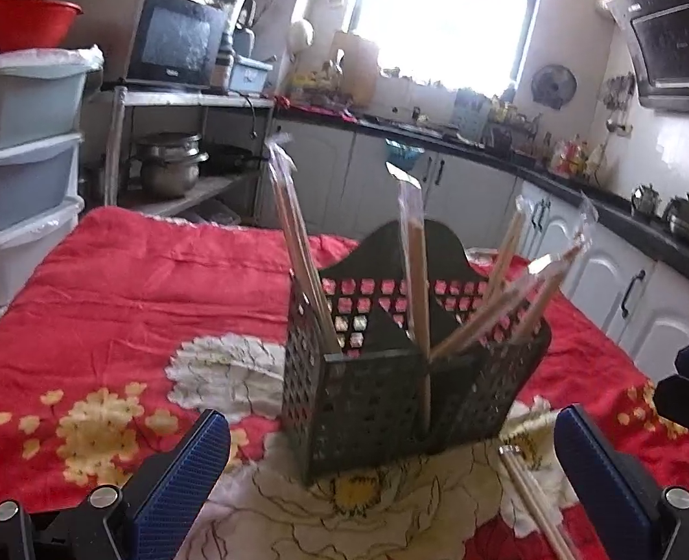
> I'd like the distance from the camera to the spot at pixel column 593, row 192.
127.1 cm from the camera.
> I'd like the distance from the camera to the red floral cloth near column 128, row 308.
36.4 cm from the camera.
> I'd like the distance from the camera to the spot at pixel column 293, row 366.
25.3 cm from the camera.
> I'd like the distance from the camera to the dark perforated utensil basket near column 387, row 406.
22.9 cm from the camera.
